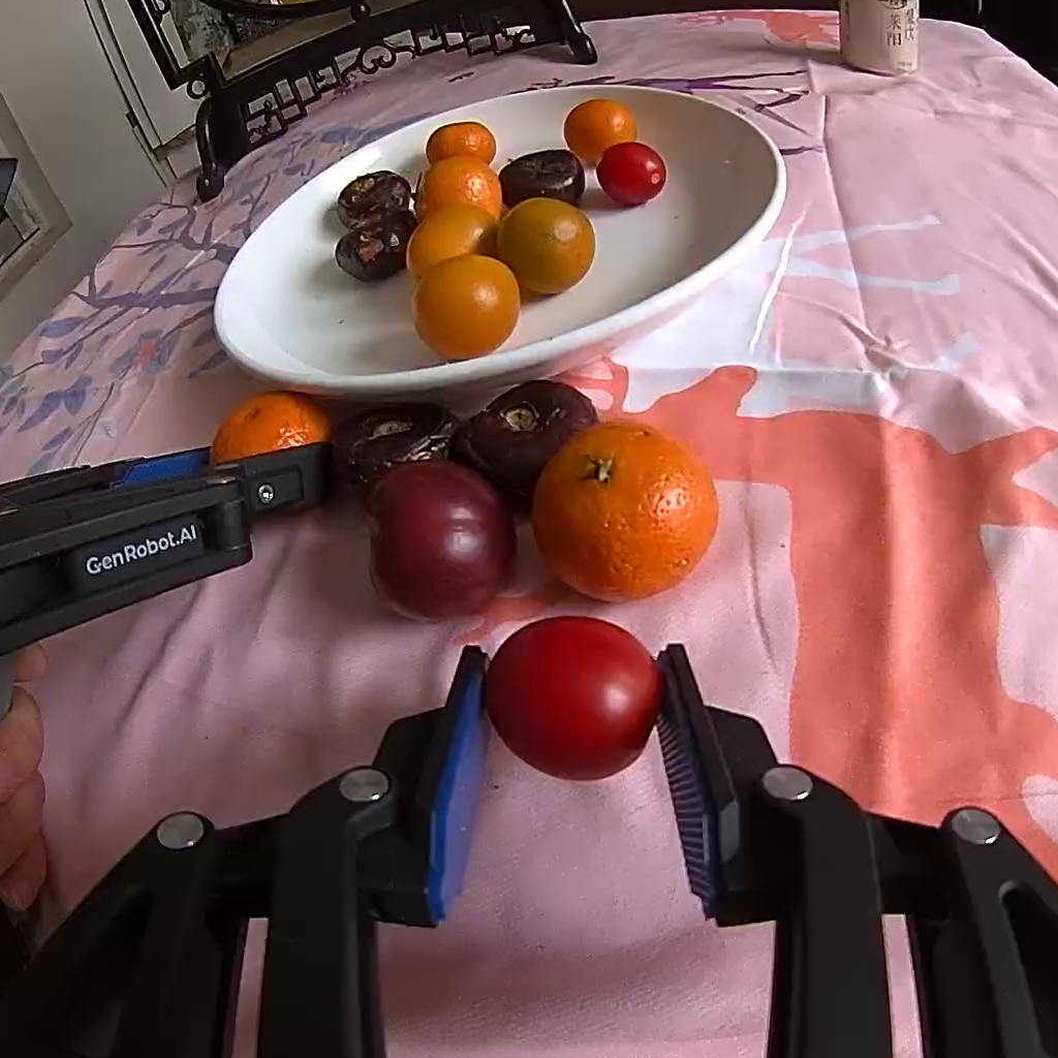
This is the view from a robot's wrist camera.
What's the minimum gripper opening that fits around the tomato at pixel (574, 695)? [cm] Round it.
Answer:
roughly 3 cm
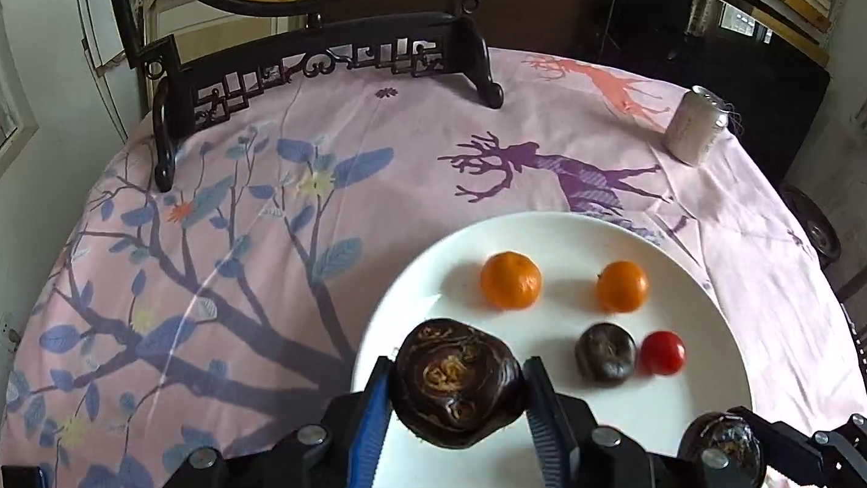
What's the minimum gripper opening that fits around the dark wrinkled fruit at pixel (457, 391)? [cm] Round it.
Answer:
roughly 4 cm
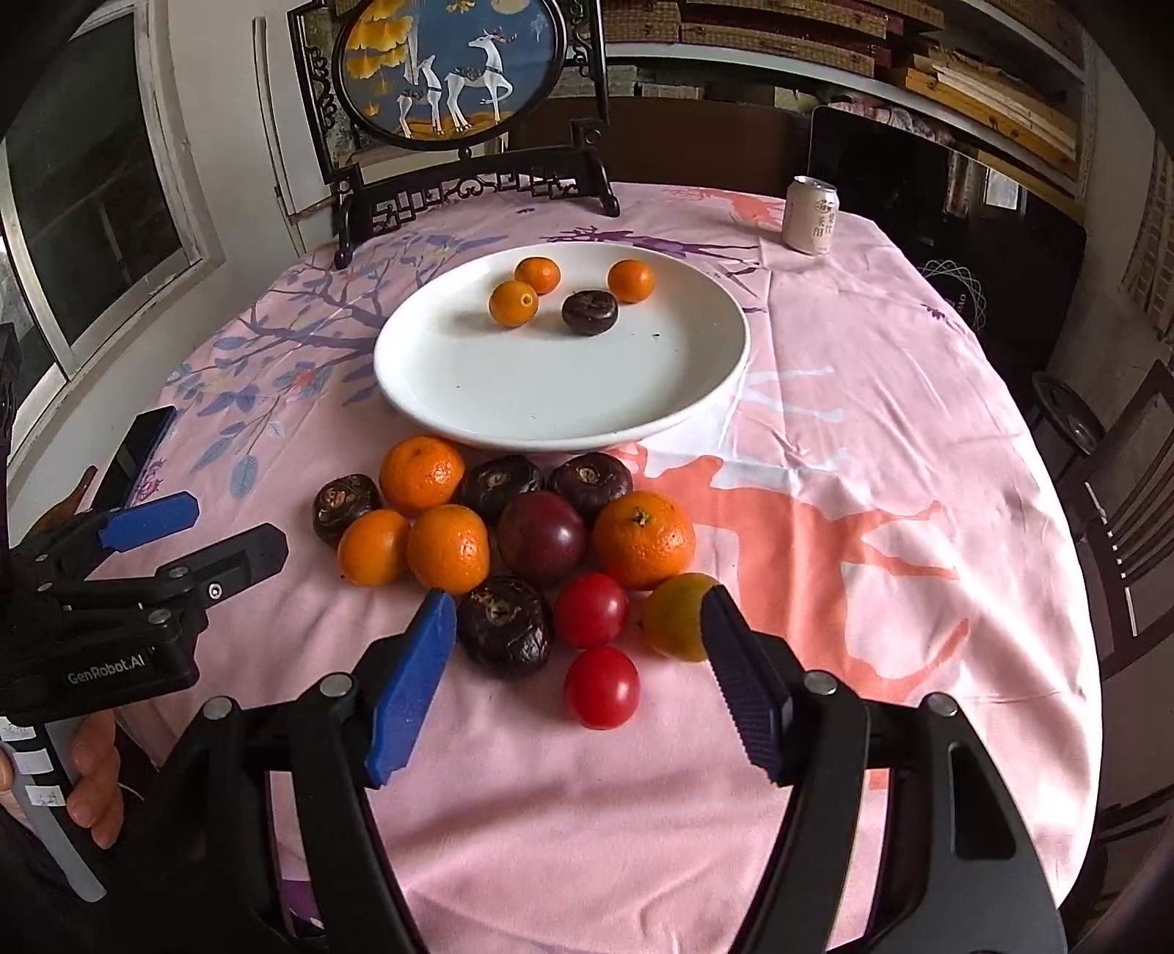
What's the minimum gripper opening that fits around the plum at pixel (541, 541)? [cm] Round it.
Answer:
roughly 4 cm
